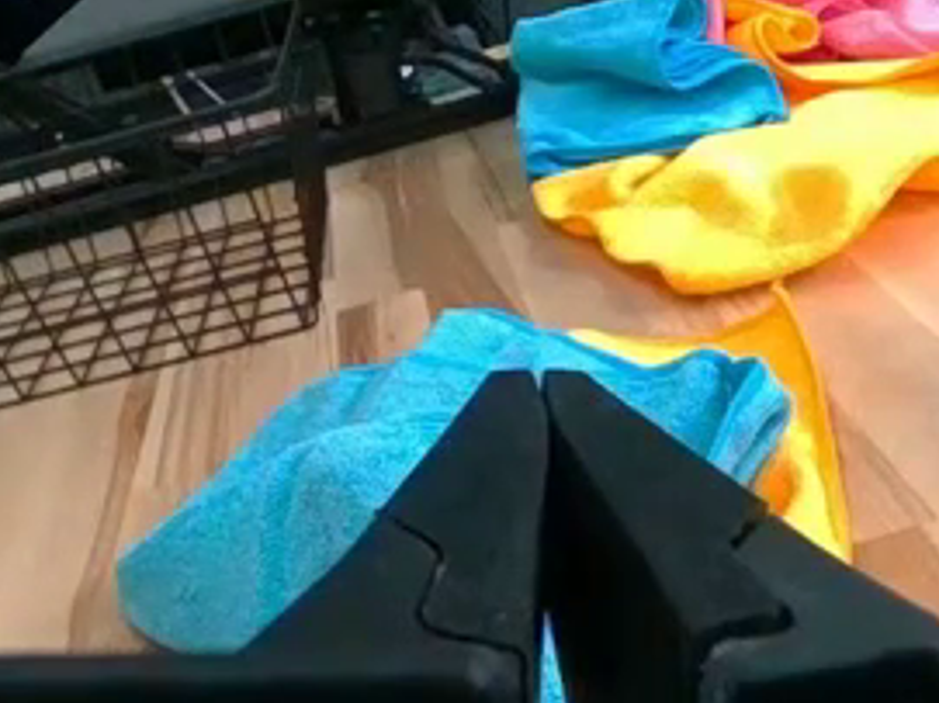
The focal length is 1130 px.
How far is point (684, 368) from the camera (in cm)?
34.3
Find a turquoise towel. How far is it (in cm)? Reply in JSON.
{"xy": [635, 88], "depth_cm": 63.5}
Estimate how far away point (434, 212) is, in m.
0.634
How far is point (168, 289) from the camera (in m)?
0.625
